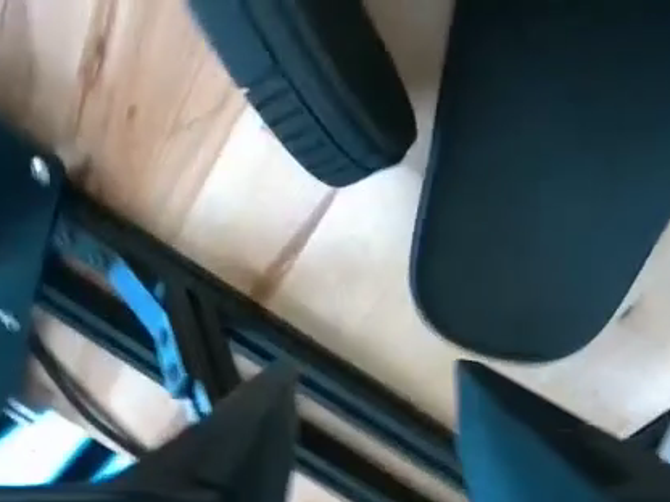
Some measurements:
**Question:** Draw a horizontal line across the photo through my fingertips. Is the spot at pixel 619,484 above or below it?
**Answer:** In the photo, the spot at pixel 619,484 is below the fingertips.

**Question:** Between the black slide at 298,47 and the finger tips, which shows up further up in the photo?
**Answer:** The black slide at 298,47 is further up in the photo.

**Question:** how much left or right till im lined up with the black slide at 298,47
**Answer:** Measured left/right from the fingertips, the black slide at 298,47 sits 0.8 inches to the left.

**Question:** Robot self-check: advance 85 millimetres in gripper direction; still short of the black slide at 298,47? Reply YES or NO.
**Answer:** NO

